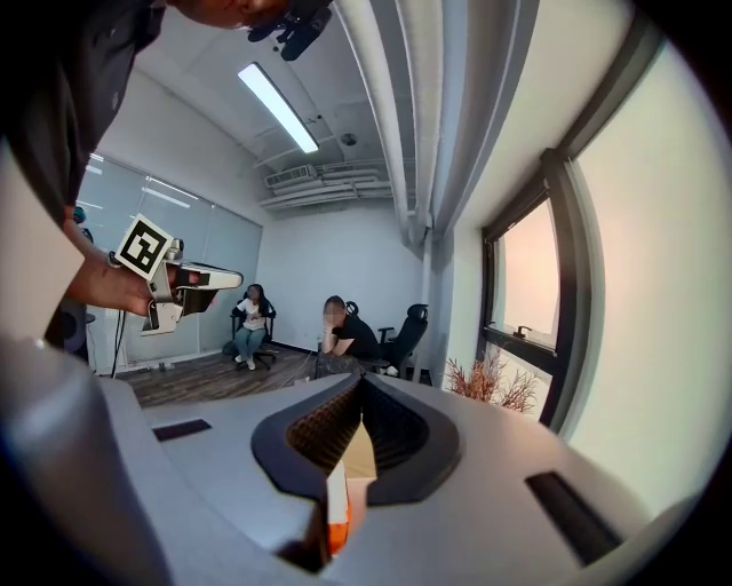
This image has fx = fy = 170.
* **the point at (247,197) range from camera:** 2.560 meters
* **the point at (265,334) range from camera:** 2.194 meters
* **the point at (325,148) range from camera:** 2.180 meters
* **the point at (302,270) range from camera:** 2.942 meters
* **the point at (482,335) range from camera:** 1.259 meters
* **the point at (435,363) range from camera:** 1.975 meters
